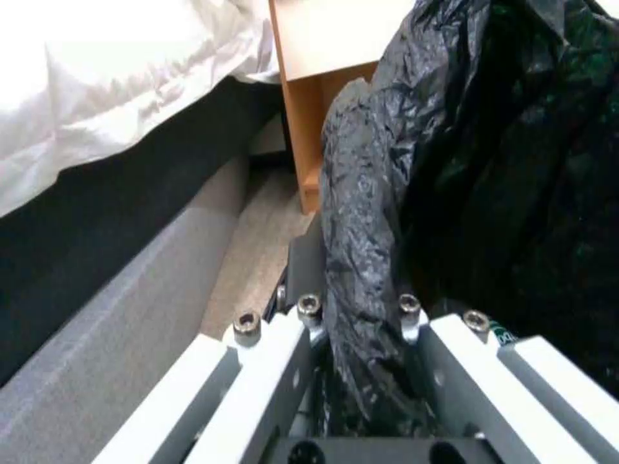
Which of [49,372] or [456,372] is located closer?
[456,372]

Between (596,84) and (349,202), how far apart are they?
0.138 m

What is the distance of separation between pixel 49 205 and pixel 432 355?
15.99 inches

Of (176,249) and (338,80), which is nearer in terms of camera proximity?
(176,249)

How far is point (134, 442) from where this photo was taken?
6.4 centimetres

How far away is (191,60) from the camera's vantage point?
1.644ft

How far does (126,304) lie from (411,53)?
1.422ft

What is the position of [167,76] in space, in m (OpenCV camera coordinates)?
(-0.205, -0.169, 0.457)

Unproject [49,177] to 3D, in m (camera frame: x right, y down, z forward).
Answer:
(-0.261, -0.041, 0.316)

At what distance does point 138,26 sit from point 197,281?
35.5 cm

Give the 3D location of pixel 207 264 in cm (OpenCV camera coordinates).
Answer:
(-21.9, 5.4, 68.6)

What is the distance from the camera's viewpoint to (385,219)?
0.105 meters

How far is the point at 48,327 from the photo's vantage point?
35.2 centimetres

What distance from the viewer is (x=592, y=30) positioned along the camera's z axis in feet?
0.471

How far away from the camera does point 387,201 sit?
0.108m

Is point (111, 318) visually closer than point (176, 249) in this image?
Yes

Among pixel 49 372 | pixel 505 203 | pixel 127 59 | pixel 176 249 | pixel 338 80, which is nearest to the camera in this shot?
pixel 505 203

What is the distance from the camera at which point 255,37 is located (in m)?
0.629

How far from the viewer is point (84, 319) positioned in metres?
0.380

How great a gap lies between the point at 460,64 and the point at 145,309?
469 millimetres

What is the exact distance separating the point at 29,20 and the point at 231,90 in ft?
1.436

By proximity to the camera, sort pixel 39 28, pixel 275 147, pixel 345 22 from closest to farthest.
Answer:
pixel 39 28 → pixel 345 22 → pixel 275 147

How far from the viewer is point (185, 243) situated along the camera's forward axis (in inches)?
22.98
